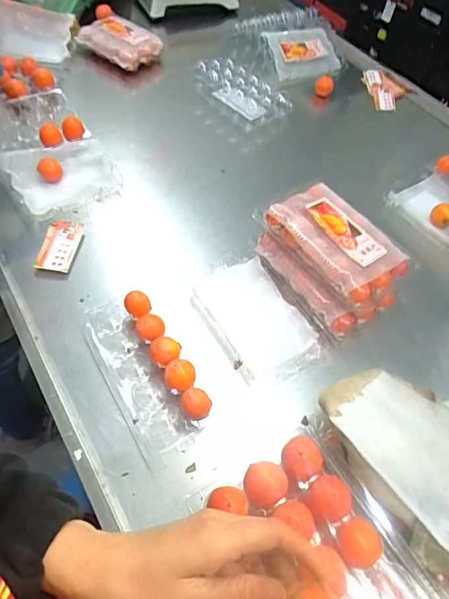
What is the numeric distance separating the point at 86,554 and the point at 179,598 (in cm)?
6.7

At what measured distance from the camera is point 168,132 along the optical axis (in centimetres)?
104.9

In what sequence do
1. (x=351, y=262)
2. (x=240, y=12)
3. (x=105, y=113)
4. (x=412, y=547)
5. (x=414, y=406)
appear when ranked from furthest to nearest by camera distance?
(x=240, y=12) > (x=105, y=113) > (x=351, y=262) > (x=414, y=406) > (x=412, y=547)

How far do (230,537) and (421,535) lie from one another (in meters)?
0.257

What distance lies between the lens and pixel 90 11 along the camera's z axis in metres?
1.172

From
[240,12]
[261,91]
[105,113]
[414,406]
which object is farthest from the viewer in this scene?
[240,12]

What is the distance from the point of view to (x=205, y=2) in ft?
3.927

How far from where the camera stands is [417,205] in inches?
33.56

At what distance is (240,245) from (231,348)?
0.197 metres

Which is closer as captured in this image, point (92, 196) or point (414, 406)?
point (414, 406)

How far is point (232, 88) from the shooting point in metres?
0.979

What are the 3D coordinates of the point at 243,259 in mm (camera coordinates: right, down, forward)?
(32, -69, 731)

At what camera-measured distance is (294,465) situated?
0.423 metres

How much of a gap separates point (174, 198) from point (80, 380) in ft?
1.290

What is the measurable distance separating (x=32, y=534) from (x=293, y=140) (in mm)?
985

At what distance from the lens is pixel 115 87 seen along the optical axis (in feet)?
3.532

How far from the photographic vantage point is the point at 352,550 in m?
0.386

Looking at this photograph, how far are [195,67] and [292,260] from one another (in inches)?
24.34

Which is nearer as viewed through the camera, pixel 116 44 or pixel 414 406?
pixel 414 406

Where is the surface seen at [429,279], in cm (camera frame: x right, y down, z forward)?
(39.7, -3.8, 82.4)

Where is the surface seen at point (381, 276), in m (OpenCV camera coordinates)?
(0.229, -0.033, 0.618)

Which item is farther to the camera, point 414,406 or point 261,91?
point 261,91

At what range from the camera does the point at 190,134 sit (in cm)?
105.0
